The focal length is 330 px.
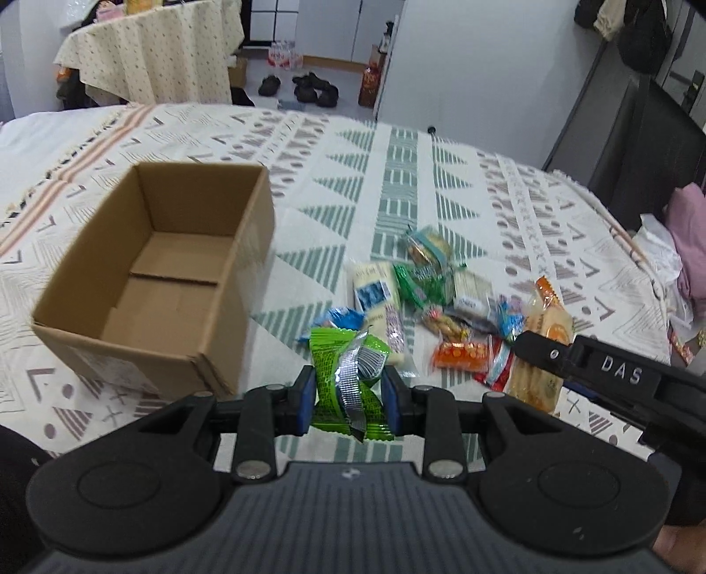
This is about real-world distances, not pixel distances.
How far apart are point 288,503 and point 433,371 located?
25.6 cm

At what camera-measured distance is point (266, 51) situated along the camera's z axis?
234.4 cm

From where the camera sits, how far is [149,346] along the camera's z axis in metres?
0.25

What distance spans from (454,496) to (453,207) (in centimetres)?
46.4

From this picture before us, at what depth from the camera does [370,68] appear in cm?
157.4

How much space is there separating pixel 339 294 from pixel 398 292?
0.06 metres

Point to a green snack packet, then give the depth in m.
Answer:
[349,389], 0.130 m

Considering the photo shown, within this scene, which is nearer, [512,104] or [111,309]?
[111,309]

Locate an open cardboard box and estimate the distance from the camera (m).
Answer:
(155, 283), 0.293 m

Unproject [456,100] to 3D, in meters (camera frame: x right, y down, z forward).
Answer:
(0.512, -0.925, 1.316)

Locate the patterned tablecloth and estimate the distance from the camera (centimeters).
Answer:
(397, 177), 48.9 centimeters

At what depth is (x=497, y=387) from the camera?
284mm

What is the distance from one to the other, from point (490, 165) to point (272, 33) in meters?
3.06

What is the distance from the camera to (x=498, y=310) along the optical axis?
1.054 ft

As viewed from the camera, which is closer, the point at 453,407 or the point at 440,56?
the point at 453,407

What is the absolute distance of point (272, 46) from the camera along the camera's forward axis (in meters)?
1.95

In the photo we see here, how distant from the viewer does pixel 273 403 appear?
9.8cm

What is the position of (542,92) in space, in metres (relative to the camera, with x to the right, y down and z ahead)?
(0.925, -0.964, 1.150)

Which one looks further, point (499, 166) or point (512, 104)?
point (512, 104)

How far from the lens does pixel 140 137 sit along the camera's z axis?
0.50m
